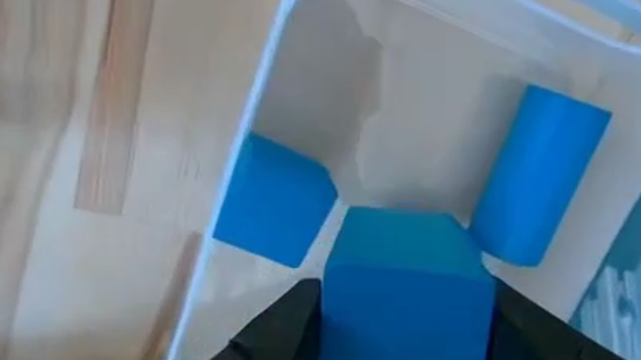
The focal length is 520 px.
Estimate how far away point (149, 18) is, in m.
0.161
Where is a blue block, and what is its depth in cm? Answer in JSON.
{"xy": [410, 284], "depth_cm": 8.7}
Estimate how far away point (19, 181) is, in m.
0.173
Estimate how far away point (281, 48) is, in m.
0.173
